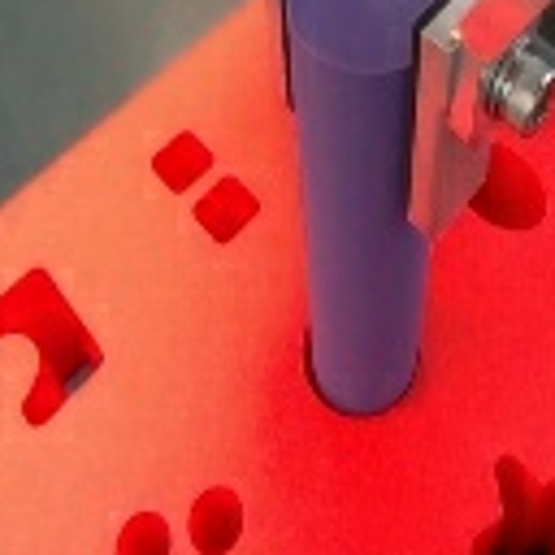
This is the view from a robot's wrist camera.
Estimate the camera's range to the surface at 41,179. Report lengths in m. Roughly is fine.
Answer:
approximately 0.25 m
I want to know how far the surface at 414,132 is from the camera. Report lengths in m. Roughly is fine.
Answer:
approximately 0.13 m
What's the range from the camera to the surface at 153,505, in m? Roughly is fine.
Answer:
approximately 0.19 m
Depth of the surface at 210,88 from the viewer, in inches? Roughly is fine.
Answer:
approximately 10 in
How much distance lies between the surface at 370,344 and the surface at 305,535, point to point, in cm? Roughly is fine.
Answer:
approximately 4 cm
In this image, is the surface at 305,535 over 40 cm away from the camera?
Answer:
no
